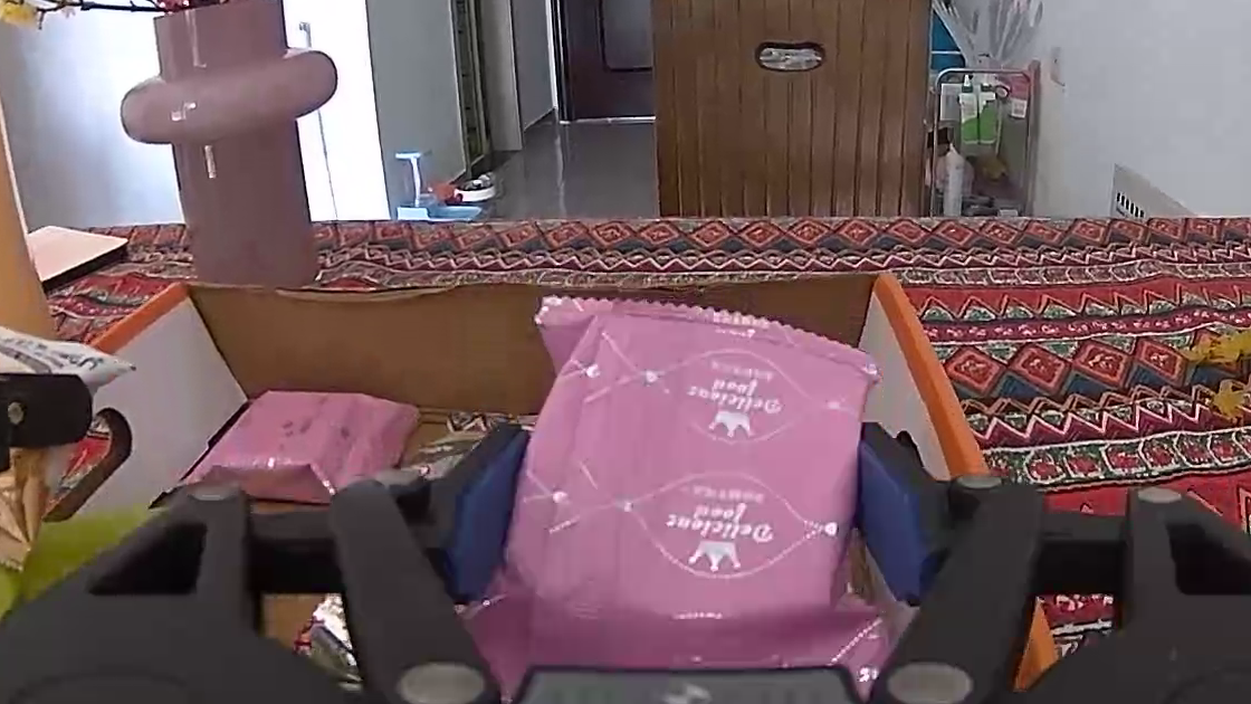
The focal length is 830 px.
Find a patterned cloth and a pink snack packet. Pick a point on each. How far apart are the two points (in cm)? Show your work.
Patterned cloth: pixel (1247, 446), depth ≈ 30.1 cm
Pink snack packet: pixel (688, 491), depth ≈ 11.6 cm
Offset in the image plane ≈ 25.4 cm
Depth offset = 30.1 − 11.6 = 18.5 cm
Total distance = √(offset in the image plane² + depth offset²) = √(25.4² + 18.5²) = 31.4 cm
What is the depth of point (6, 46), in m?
2.69
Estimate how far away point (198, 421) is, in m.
0.33
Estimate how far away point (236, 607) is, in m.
0.06
